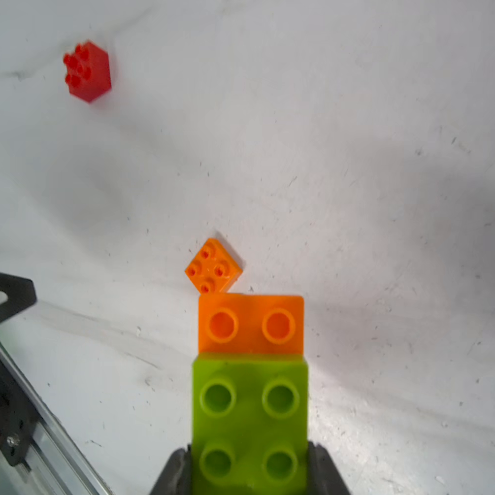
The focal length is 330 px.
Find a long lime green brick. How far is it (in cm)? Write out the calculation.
Position in the image: (250, 390)
Endpoints: (193, 463), (306, 465)
Apparent span = √((306 - 193)² + (465 - 463)²) = 113 px
Real span ≈ 2.9 cm
Distance = focal length × real span / apparent span = 330 × 2.9 / 113 = 8.5 cm
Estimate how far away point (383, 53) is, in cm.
18.5
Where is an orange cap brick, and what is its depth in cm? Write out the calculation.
Position in the image: (214, 271)
Endpoints: (195, 287), (228, 253)
Apparent span = √((228 - 195)² + (287 - 253)²) = 47 px
Real span ≈ 3.3 cm
Distance = focal length × real span / apparent span = 330 × 3.3 / 47 = 23.2 cm
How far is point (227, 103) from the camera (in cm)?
23.4
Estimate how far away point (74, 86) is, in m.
0.282
